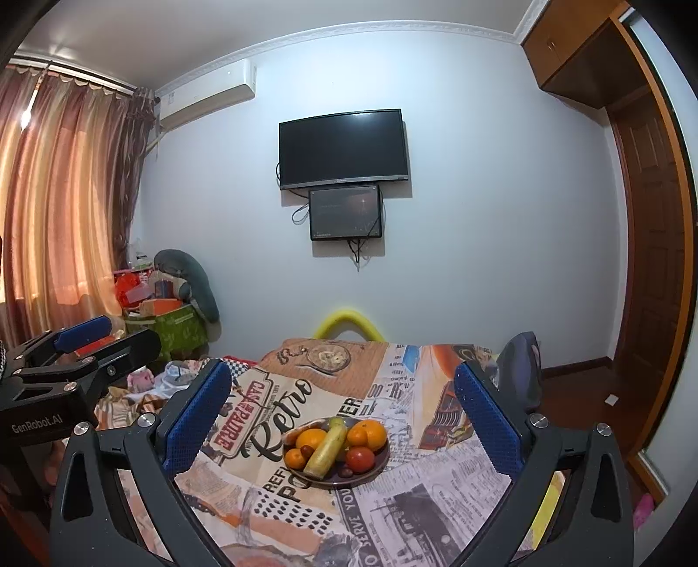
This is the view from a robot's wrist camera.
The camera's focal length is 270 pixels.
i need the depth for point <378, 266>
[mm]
About 1504 mm.
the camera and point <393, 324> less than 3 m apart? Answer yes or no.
yes
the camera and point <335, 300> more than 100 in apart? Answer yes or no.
no
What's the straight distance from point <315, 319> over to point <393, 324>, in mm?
Roughly 466 mm.
